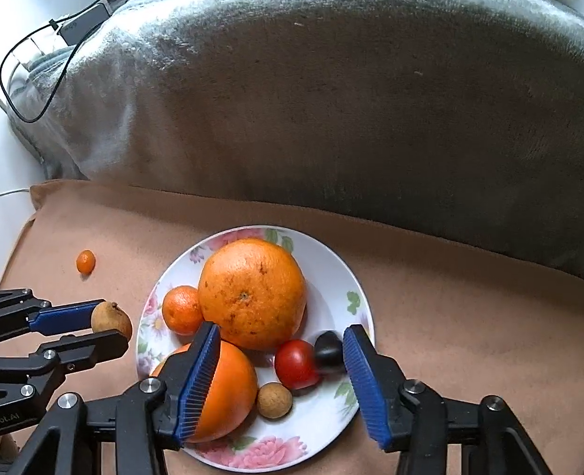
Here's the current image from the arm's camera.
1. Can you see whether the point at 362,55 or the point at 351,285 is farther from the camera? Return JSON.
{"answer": "point at 351,285"}
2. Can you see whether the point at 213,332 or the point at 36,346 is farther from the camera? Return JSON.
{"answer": "point at 36,346"}
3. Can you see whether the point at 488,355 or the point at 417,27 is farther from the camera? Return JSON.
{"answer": "point at 488,355"}
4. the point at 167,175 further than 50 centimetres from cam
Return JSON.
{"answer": false}
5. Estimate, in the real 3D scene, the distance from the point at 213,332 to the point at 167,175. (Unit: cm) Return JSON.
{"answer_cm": 18.2}
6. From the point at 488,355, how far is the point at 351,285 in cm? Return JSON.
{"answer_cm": 11.6}
